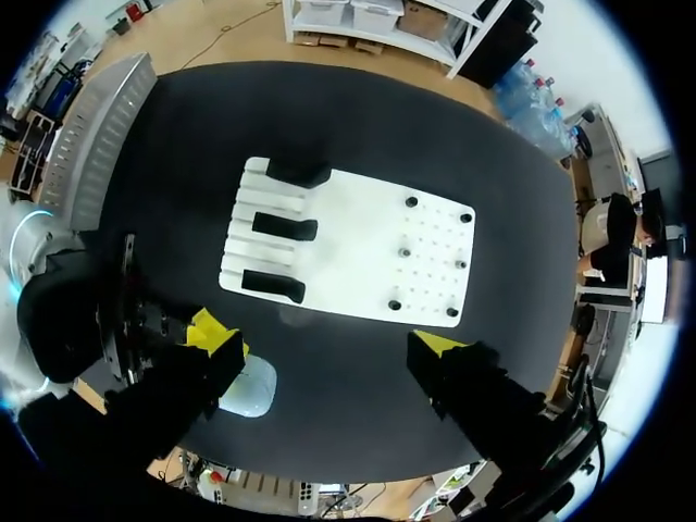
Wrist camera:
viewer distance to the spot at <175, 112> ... 24.4 cm
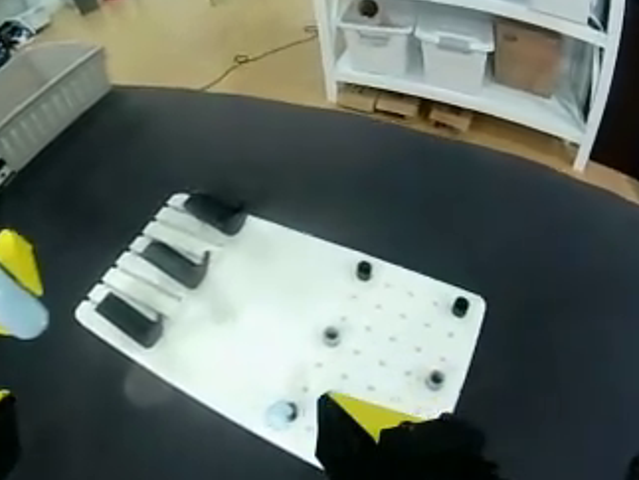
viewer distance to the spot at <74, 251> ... 35.8 cm
